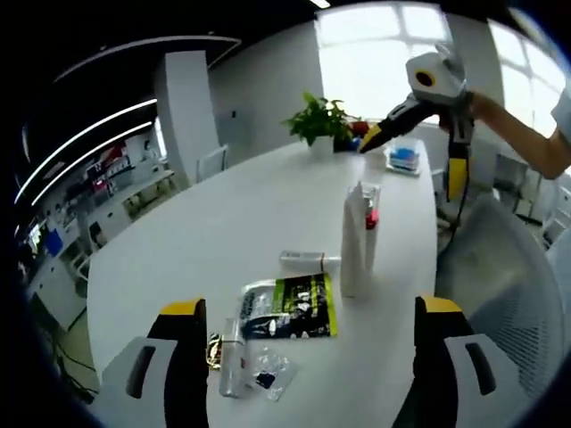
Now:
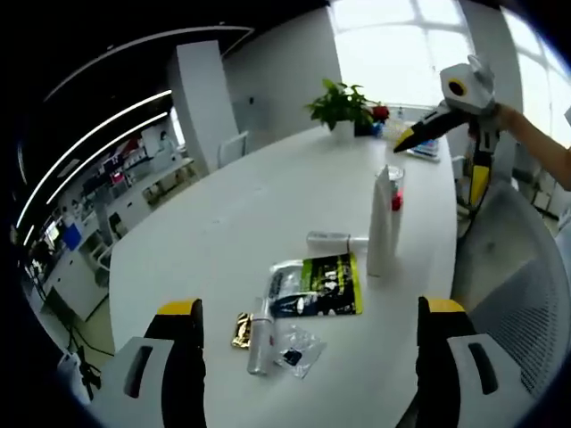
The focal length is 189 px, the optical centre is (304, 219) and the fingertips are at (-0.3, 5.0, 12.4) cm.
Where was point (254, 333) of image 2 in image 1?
[225, 355]
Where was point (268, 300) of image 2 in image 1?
[238, 321]
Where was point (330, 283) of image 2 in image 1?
[303, 305]
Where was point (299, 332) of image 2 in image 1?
[271, 354]
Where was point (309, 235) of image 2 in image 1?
[281, 255]
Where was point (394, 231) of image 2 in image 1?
[369, 249]
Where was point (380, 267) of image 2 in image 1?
[354, 287]
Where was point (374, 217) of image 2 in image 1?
[346, 235]
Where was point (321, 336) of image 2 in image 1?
[294, 359]
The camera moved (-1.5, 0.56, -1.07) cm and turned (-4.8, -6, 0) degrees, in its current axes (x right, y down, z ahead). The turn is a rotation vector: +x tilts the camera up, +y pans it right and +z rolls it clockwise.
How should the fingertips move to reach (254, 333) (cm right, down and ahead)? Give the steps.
Same point in image 1: (225, 355)
Lens distortion: too large to triangulate
Estimated depth ≈ 21.5 cm
Right of the camera ≈ -6.7 cm
Down from the camera ≈ 15.3 cm
From the fingertips = (right, down, depth) - fingertips = (-6.7, 15.3, 21.5) - (-0.3, 5.0, 12.4) = (-6.4, 10.3, 9.1) cm
Between the fingers? no
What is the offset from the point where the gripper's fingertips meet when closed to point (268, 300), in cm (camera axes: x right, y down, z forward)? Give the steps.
Same point in image 1: (238, 321)
Lens distortion: too large to triangulate
Estimated depth ≈ 27.0 cm
Right of the camera ≈ -5.6 cm
Down from the camera ≈ 12.5 cm
From the fingertips = (right, down, depth) - fingertips = (-5.6, 12.5, 27.0) - (-0.3, 5.0, 12.4) = (-5.3, 7.5, 14.6) cm
Between the fingers? no
